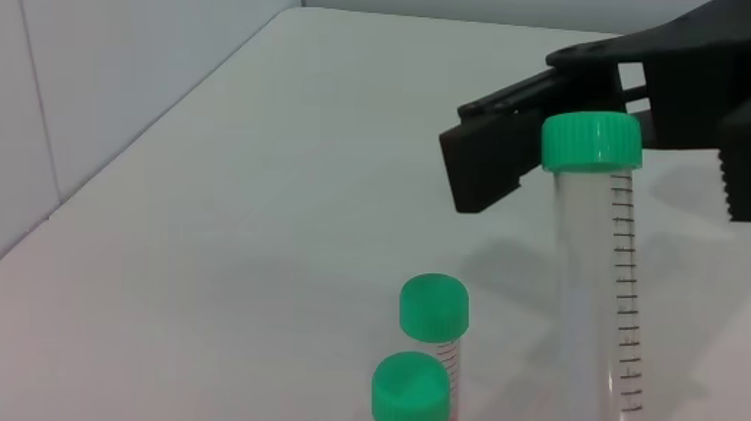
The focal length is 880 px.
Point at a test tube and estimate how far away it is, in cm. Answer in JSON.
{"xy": [410, 389], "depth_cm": 22.9}
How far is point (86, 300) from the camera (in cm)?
44.4
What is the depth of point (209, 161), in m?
0.566
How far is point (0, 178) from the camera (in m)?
0.464
